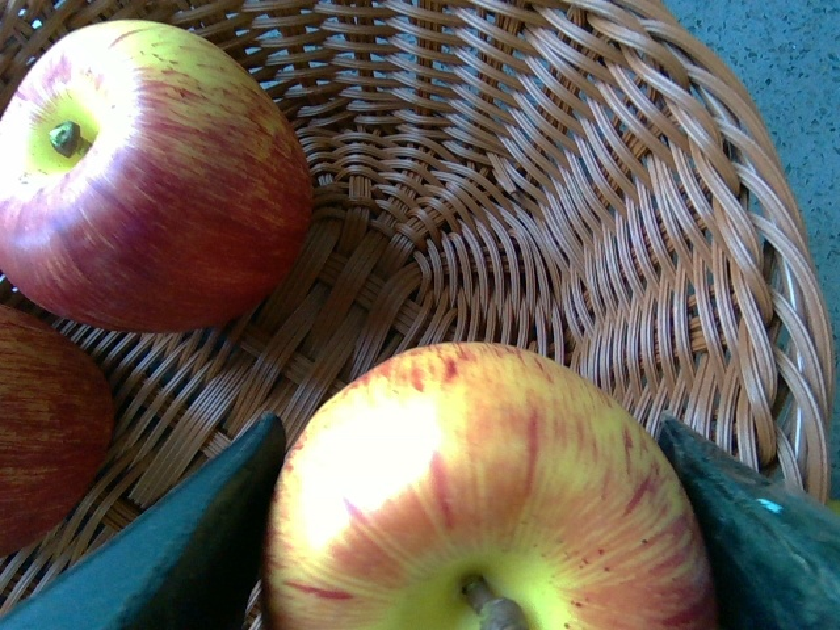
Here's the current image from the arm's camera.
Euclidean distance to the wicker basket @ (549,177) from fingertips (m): 0.09
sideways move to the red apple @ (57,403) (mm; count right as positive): -99
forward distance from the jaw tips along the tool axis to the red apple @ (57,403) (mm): 24
